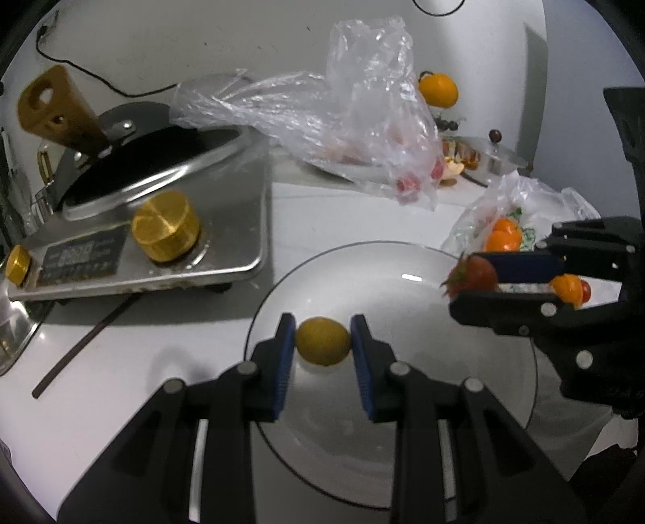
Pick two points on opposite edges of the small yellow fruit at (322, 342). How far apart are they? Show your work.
True size ≈ 2.3 cm
Opposite edges: (322, 316), (322, 366)
Size in the image = 366 - 316 = 50 px
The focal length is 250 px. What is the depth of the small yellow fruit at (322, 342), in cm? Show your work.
Distance from the camera = focal length × true size / size in the image = 250 × 2.3 / 50 = 11.5 cm
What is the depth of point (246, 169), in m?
0.190
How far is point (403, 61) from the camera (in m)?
0.248
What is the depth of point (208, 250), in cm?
12.8
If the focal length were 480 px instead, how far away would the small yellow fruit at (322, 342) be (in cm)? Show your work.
Distance from the camera = focal length × true size / size in the image = 480 × 2.3 / 50 = 22.1 cm
